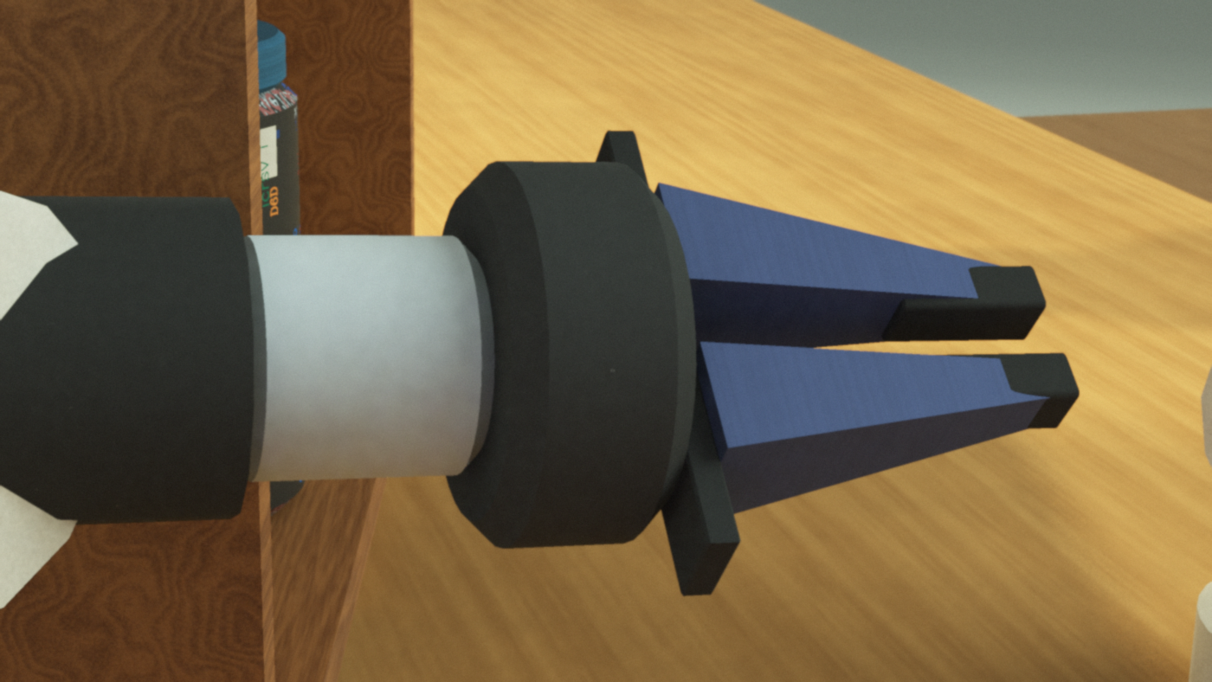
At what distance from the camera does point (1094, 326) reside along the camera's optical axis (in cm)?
93.5

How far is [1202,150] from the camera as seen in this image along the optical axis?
5.391 metres

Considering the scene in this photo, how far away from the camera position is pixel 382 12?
80.8cm

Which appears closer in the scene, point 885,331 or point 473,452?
point 473,452

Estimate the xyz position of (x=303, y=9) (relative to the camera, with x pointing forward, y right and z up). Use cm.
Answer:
(80.8, -11.0, 12.1)

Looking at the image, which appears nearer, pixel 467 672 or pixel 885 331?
pixel 885 331

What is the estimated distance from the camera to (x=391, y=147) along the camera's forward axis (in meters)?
0.823

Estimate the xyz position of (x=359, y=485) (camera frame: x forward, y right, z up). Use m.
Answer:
(0.703, -0.078, -0.046)

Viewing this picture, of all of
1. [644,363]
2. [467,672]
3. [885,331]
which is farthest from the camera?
[467,672]

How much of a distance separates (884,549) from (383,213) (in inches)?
9.57

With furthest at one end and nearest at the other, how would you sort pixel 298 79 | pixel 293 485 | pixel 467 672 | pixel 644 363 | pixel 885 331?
pixel 298 79 > pixel 293 485 > pixel 467 672 > pixel 885 331 > pixel 644 363

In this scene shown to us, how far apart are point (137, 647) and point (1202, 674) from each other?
0.922 feet

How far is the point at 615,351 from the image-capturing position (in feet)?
1.177

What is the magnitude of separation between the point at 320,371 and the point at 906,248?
120 mm

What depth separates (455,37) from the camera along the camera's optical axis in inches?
61.90

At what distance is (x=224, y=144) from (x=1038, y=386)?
0.525 ft

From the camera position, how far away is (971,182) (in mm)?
1182

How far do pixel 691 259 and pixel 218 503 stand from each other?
9.5 cm

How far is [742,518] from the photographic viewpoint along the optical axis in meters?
0.723

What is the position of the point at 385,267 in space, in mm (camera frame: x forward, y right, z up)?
(367, -36, 12)

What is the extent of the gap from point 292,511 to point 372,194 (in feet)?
0.598

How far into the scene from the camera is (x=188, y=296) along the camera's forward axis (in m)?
0.347
